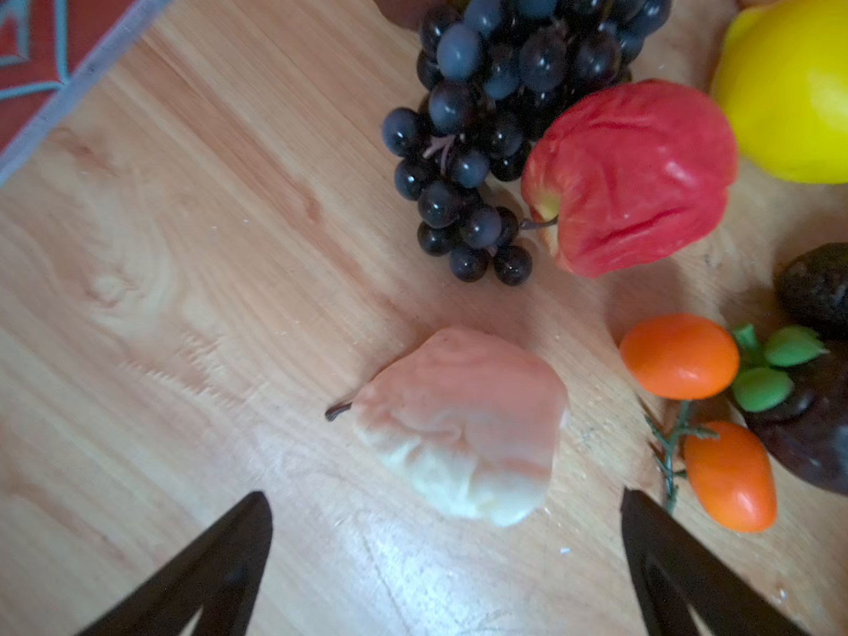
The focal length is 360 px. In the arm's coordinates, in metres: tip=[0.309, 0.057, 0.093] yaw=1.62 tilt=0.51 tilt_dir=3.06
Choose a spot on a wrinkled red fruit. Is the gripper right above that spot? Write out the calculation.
Wrinkled red fruit: at (632, 165)
Where the gripper would land: (435, 471)
Gap right in the picture ≈ 0.067 m
Gap up in the picture ≈ 0.096 m
Picture right, in the arm's axes = (cos(yaw), sin(yaw)) = (cos(1.62), sin(1.62)) = (-0.049, 0.999)
Picture up, in the arm's axes = (-sin(yaw), cos(yaw)) = (-0.999, -0.049)
Move = gap right × picture right + gap up × picture up = 0.067 × (-0.049, 0.999) + 0.096 × (-0.999, -0.049) = (-0.099, 0.062) m
Goal = tip + move = (0.309, 0.057) + (-0.099, 0.062) = (0.210, 0.119) m
Distance to move = √((-0.099)² + 0.062²) = 0.117 m
Lined up (within 0.02 m)? 0.117 ≥ 0.02, so no
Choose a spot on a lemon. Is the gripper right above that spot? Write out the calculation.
Lemon: at (826, 79)
Where the gripper would land: (435, 471)
Gap right in the picture ≈ 0.153 m
Gap up in the picture ≈ 0.134 m
Picture right, in the arm's axes = (cos(yaw), sin(yaw)) = (cos(1.62), sin(1.62)) = (-0.049, 0.999)
Picture up, in the arm's axes = (-sin(yaw), cos(yaw)) = (-0.999, -0.049)
Move = gap right × picture right + gap up × picture up = 0.153 × (-0.049, 0.999) + 0.134 × (-0.999, -0.049) = (-0.141, 0.146) m
Goal = tip + move = (0.309, 0.057) + (-0.141, 0.146) = (0.168, 0.203) m
Distance to move = √((-0.141)² + 0.146²) = 0.203 m
Lined up (within 0.02 m)? 0.203 ≥ 0.02, so no
